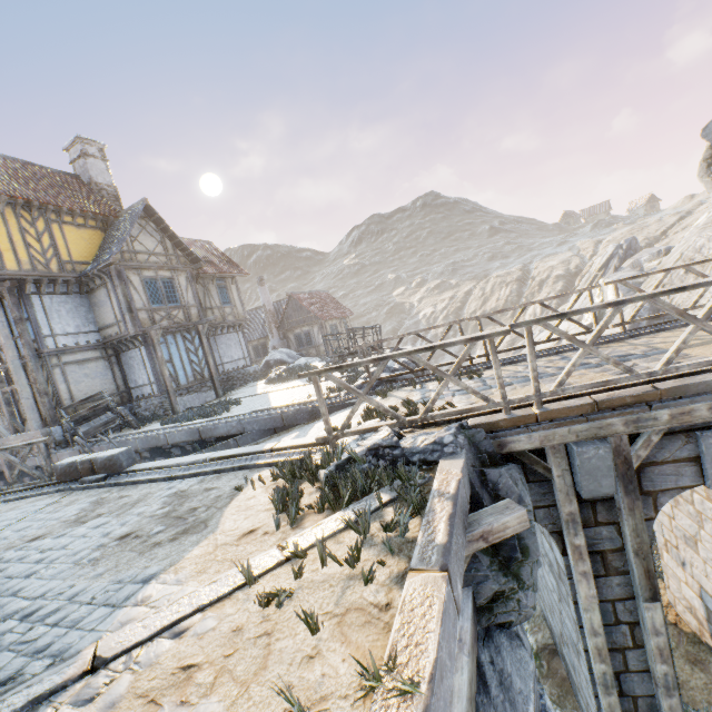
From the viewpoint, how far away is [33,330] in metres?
14.2

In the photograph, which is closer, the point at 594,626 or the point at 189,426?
the point at 594,626

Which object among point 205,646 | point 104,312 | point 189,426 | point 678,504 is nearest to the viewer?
point 205,646

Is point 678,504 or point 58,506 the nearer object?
point 58,506

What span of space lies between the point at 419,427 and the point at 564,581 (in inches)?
122

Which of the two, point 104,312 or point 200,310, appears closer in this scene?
point 104,312

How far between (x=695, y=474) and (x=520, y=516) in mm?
2995

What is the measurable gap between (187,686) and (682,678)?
9.62 metres

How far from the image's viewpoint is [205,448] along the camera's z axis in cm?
1150

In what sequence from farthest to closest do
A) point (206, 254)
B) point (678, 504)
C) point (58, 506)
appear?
point (206, 254)
point (678, 504)
point (58, 506)

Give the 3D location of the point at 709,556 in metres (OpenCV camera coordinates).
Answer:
(6.68, 3.80, 6.73)

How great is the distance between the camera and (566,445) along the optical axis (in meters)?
4.82

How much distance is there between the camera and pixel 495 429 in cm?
481

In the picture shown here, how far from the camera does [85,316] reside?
16078 mm

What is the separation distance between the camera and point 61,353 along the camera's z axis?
586 inches

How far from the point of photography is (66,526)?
18.0ft

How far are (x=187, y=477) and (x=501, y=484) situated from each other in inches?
204

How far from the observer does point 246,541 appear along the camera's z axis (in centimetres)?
368

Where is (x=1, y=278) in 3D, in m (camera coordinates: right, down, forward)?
(-13.38, -2.92, 13.45)

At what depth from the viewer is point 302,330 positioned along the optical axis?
31.0 m

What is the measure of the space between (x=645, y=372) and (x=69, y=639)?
21.3ft

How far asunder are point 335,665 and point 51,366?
57.4ft

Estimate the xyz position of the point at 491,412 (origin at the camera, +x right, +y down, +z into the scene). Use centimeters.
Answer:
(195, 81, 514)
